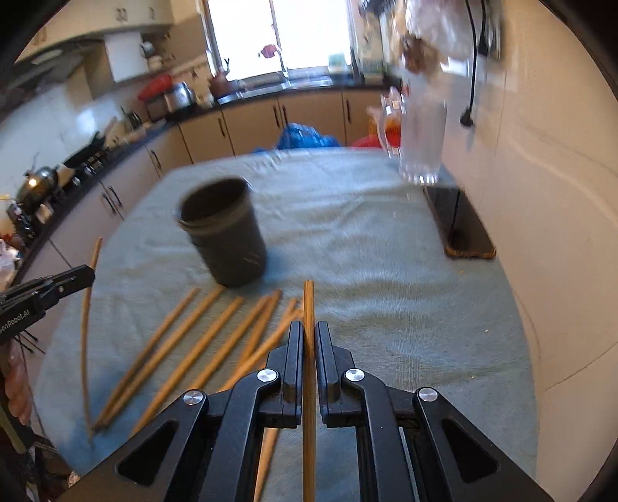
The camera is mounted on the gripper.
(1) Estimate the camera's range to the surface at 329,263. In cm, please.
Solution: Depth: 27.2 centimetres.
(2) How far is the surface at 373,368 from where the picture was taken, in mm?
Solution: Around 185 millimetres.
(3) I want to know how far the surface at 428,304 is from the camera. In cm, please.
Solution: Looks like 21.8 centimetres.
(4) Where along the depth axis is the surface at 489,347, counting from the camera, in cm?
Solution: Estimated at 17.2 centimetres.
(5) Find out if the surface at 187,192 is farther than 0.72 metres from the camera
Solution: No.
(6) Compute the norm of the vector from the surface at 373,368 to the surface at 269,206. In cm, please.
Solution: The distance is about 28.0 centimetres.
